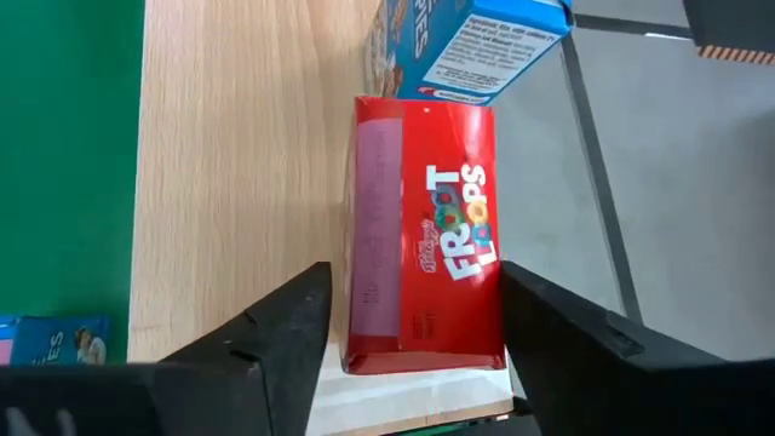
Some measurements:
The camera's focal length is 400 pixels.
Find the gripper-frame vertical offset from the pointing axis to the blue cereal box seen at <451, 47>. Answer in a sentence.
Move the gripper 6.3 cm up.
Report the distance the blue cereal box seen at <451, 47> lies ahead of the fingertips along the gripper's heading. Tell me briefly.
5.9 cm along the approach axis.
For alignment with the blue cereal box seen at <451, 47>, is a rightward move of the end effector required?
Yes.
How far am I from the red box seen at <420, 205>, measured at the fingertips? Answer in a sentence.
I'd put it at 2.4 cm.
